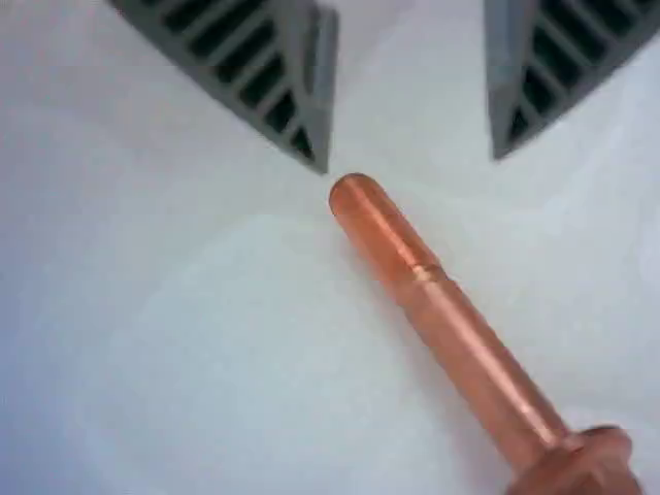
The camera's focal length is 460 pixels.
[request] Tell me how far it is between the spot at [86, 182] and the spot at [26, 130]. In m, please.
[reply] 0.028 metres
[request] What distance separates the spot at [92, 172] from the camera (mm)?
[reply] 183 millimetres
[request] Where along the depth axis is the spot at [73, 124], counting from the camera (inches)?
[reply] 6.9 inches
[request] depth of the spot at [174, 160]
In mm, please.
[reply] 181 millimetres
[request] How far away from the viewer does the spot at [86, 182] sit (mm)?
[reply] 184 millimetres
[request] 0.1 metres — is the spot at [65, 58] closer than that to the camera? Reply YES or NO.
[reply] NO
